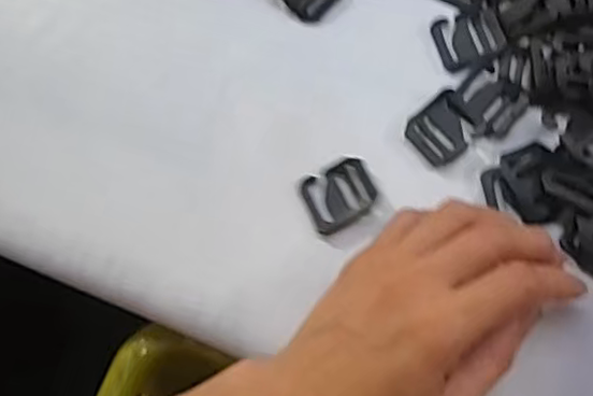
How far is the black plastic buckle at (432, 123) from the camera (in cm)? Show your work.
Opposite edges: (405, 138), (455, 94)
Real size ≈ 3.3 cm
Size in the image = √((455 − 405)² + (138 − 94)²) = 67 px
Focal length ≈ 680 px
Distance = focal length × real size / size in the image = 680 × 3.3 / 67 = 33.5 cm
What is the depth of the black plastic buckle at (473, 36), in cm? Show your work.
Opposite edges: (437, 51), (502, 25)
Real size ≈ 3.6 cm
Size in the image = √((502 − 437)² + (51 − 25)²) = 70 px
Distance = focal length × real size / size in the image = 680 × 3.6 / 70 = 35.0 cm
